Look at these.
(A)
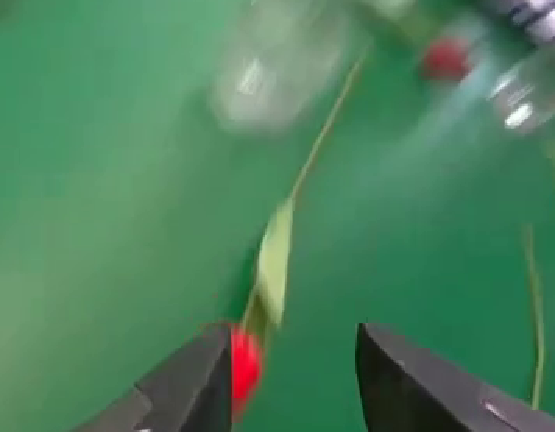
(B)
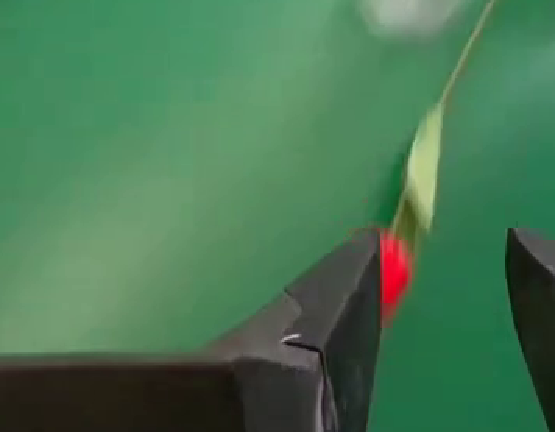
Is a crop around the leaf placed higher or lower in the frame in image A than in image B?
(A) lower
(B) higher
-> A
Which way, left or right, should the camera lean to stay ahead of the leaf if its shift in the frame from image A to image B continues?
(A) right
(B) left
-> A
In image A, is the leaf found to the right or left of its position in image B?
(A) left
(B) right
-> A
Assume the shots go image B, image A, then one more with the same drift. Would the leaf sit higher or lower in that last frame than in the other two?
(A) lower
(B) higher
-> A
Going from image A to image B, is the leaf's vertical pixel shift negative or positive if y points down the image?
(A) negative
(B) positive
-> A
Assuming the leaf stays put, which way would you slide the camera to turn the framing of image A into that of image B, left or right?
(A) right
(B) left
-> B
